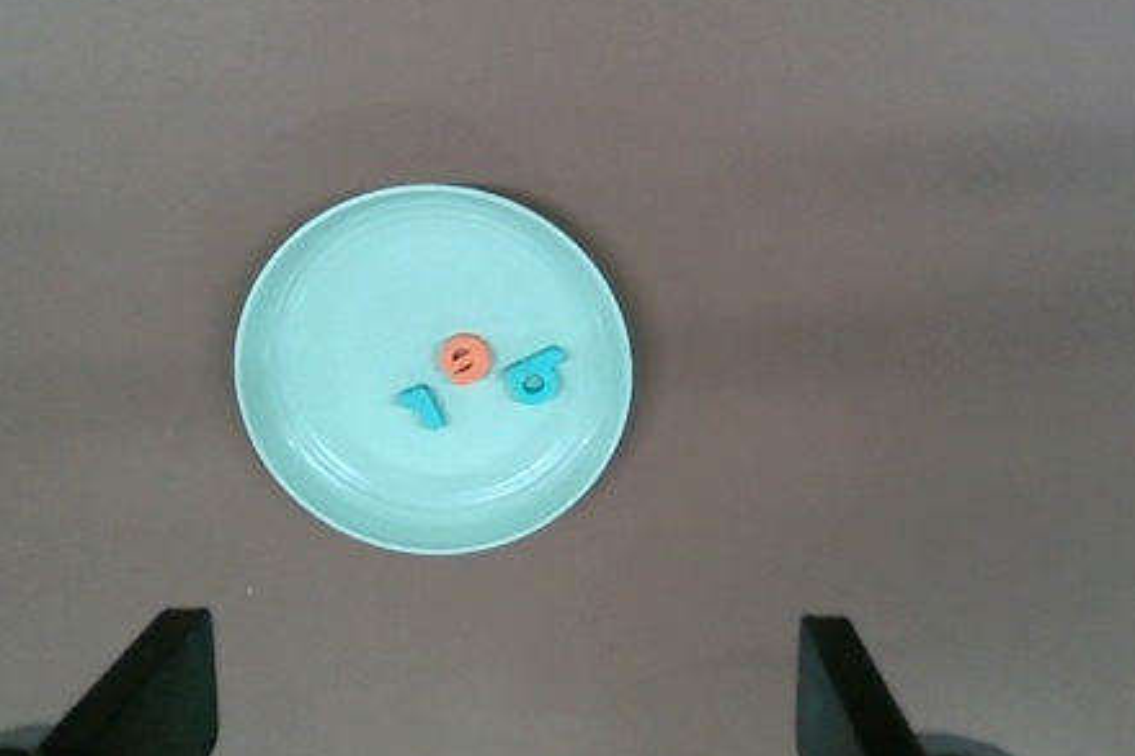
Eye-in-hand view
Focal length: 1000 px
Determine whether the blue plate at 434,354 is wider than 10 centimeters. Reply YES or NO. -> YES
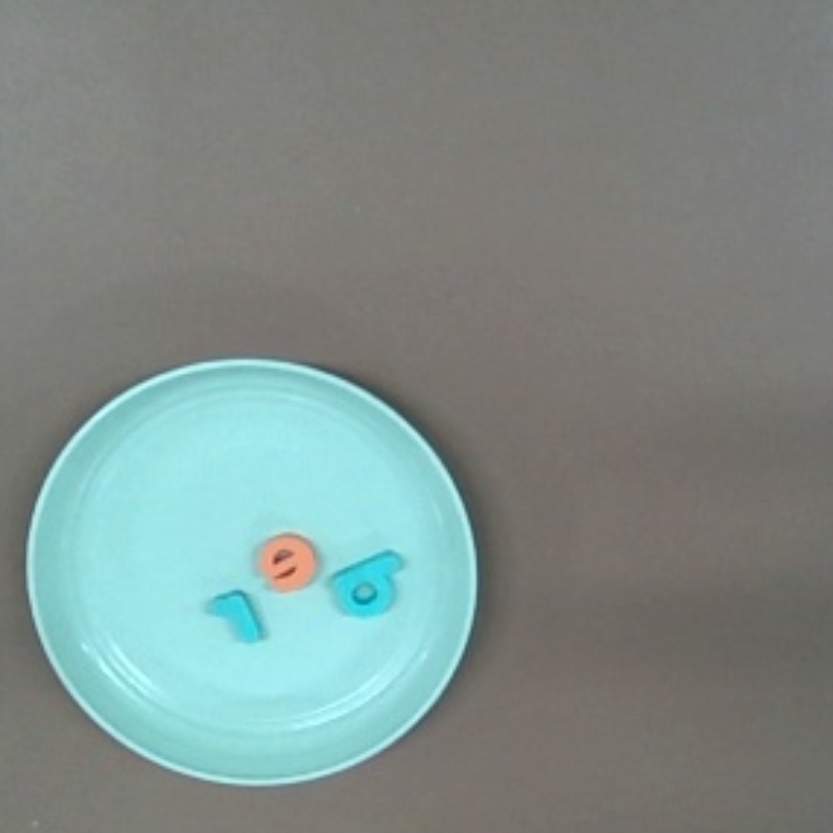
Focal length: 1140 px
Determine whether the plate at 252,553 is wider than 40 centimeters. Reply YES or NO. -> NO
